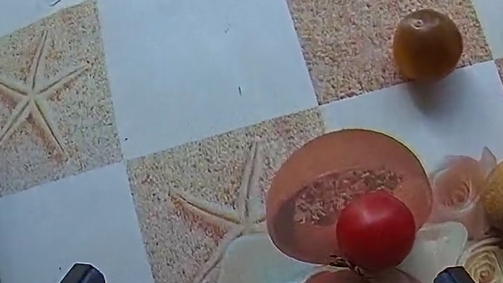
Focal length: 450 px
Query: Would you mind estimating how wide the red tomato is? Use inches. Just the number.
Result: 0.9
Query: The red tomato is how far from the camera? Use inches. Just the number.
Result: 4.7
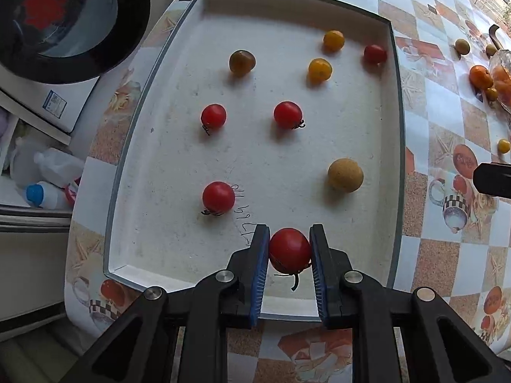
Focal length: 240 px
Query: Would you mind estimating how wide the tan round fruit is? Use inches. Just the number.
Result: 1.1
Query: The red cherry tomato is how far from the camera? Use inches. Just the number.
Result: 4.3
